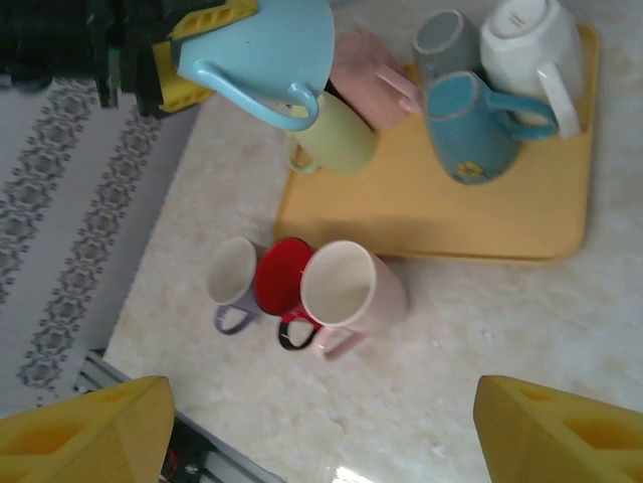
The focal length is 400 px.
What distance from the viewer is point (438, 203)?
1.465ft

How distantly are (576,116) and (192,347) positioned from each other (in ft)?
1.871

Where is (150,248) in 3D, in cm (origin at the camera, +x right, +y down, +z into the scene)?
(-34.1, 0.5, 78.2)

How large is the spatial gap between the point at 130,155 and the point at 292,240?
1.798 ft

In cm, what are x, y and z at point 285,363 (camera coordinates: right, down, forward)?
(-4.5, 14.9, 49.8)

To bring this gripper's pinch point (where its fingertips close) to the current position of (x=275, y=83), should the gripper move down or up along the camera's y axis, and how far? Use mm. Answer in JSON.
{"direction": "up", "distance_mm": 151}

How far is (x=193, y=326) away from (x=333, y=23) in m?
0.495

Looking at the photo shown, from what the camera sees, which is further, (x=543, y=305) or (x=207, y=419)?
(x=207, y=419)

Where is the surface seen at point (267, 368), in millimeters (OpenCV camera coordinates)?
(-70, 159, 512)

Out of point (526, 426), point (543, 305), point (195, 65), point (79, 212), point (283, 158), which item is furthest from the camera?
point (79, 212)

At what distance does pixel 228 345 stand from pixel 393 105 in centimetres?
39.5

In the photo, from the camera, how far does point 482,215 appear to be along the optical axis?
411 mm

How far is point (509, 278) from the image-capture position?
0.380m

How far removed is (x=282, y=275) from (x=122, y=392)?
396 millimetres

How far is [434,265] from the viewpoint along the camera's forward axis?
42.8 centimetres

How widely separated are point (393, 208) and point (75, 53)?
0.347 m

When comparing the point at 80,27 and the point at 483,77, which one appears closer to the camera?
the point at 80,27

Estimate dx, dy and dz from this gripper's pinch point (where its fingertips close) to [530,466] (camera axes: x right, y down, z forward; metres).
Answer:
(0.037, 0.005, -0.022)

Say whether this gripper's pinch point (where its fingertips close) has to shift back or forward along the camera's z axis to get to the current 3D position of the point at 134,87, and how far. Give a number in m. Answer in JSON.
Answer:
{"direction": "forward", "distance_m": 0.166}

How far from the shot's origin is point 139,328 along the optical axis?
71.2 cm

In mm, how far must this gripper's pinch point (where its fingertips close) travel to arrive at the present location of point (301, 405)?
403

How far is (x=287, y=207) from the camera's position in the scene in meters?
0.585

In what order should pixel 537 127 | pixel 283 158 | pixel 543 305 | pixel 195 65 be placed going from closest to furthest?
pixel 195 65
pixel 543 305
pixel 537 127
pixel 283 158

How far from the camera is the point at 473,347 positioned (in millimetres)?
377

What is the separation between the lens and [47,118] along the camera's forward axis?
0.693 m

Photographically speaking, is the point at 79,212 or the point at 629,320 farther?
the point at 79,212

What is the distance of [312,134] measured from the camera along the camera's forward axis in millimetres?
467
